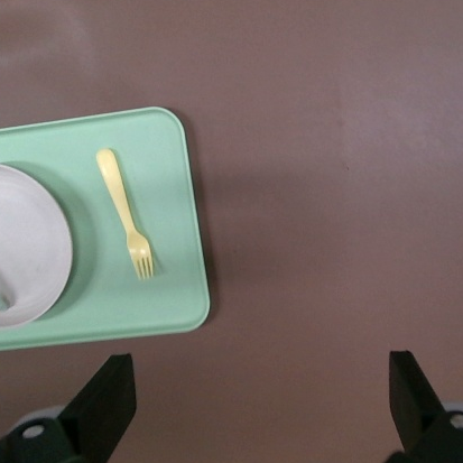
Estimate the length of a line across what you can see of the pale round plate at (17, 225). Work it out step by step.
Physical size ≈ 19.4 cm
Edge pixels: (1, 165), (1, 326)
Size in pixels = 326 - 165 = 161 px
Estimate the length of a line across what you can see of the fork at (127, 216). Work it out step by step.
Physical size ≈ 15.9 cm
Edge pixels: (104, 149), (149, 277)
Size in pixels = √((149 - 104)² + (277 - 149)²) = 136 px
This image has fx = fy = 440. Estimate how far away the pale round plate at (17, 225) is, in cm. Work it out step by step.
Depth = focal length × physical size / size in pixels = 440 × 19.4 / 161 = 53.0 cm
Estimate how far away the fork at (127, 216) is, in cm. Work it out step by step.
Depth = focal length × physical size / size in pixels = 440 × 15.9 / 136 = 51.4 cm
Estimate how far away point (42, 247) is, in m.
0.520
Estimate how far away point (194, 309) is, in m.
0.519
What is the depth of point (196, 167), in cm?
50.3
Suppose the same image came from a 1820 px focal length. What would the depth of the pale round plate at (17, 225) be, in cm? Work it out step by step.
Depth = focal length × physical size / size in pixels = 1820 × 19.4 / 161 = 219.3 cm
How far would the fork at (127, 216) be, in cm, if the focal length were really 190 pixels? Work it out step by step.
Depth = focal length × physical size / size in pixels = 190 × 15.9 / 136 = 22.2 cm
